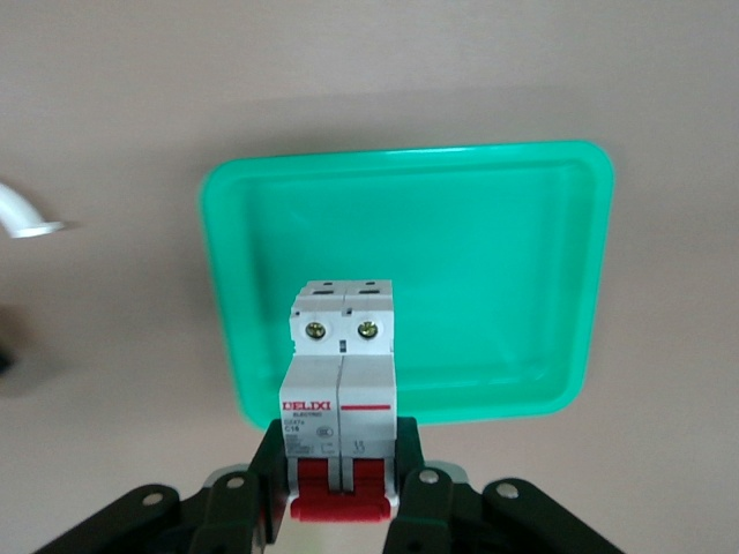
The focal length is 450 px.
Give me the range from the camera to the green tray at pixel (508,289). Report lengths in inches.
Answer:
16.4 inches or so.
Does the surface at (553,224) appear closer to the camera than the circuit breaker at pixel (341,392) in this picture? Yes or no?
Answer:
no
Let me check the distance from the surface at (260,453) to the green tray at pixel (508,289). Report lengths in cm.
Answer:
Roughly 32.8 centimeters in a straight line.
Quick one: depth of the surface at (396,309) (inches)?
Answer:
16.6 inches.
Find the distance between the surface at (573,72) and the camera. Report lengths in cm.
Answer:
Somewhere near 35.0 centimeters.
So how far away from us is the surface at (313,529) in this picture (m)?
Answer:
Its depth is about 0.529 meters.
